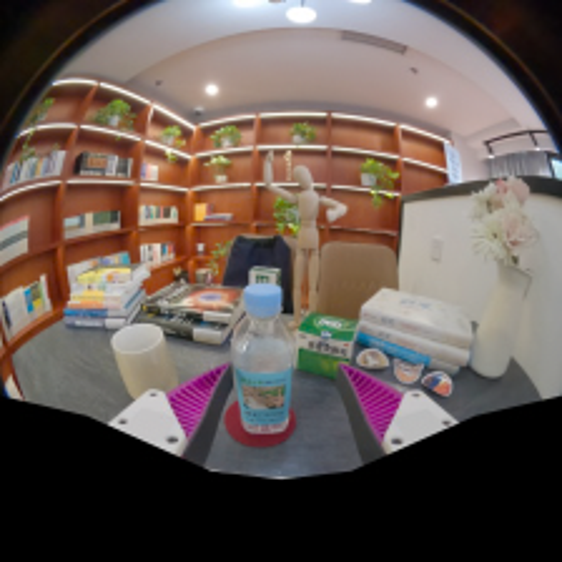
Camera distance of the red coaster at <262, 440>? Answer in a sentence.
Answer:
It's about 0.200 m away.
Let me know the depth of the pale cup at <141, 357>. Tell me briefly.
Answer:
Looks like 0.209 m.
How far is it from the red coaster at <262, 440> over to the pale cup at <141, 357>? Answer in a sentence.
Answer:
They're about 0.171 m apart.
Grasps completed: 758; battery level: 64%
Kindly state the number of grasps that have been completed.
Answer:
758 grasps
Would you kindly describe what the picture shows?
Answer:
A gripper with two fingers is positioned around a clear bottle on a grey table that also holds books, a cup, a wooden mannequin and a vase of flowers, with bookshelves in the background.
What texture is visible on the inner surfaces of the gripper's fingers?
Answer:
The inner surfaces of the fingers have a ribbed texture of parallel magenta ridges.
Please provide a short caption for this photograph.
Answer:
Gripper approaching a bottle on a table
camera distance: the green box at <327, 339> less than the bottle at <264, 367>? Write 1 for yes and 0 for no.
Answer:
0
